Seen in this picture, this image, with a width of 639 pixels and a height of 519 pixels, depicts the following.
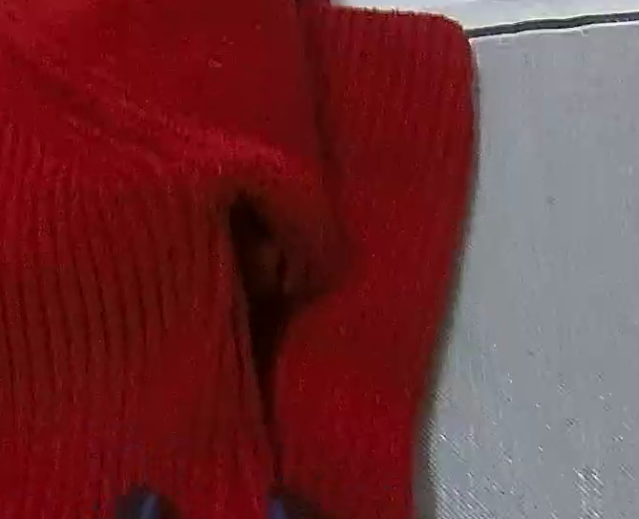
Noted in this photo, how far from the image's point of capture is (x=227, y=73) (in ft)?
0.644

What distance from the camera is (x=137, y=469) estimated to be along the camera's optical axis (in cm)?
14.2

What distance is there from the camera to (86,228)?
0.574 ft

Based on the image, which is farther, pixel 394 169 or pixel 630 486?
pixel 394 169

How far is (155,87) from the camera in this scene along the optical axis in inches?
7.52

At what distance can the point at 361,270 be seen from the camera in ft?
0.690

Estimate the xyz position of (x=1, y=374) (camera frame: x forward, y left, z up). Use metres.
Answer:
(0.171, 0.082, -0.029)

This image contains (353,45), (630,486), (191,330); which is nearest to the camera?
(191,330)

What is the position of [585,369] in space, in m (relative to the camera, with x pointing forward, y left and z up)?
(0.206, -0.081, -0.031)

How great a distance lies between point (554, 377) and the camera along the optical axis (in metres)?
0.208

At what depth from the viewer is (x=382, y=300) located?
0.681 ft

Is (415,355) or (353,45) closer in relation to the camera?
(415,355)

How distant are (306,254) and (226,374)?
47 millimetres

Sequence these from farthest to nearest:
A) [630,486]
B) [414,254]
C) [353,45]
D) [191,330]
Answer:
[353,45] → [414,254] → [630,486] → [191,330]

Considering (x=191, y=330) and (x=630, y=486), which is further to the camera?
(x=630, y=486)

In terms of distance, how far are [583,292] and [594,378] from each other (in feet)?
0.090

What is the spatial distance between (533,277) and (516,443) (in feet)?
0.174

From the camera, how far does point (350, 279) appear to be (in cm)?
20.6

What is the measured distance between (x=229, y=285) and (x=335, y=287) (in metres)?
0.040

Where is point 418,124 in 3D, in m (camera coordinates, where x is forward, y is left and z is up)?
(0.239, -0.034, 0.046)

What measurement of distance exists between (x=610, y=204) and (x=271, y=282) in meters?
0.120

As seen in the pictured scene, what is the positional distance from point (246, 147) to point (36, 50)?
0.074 m

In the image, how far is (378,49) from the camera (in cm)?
25.2
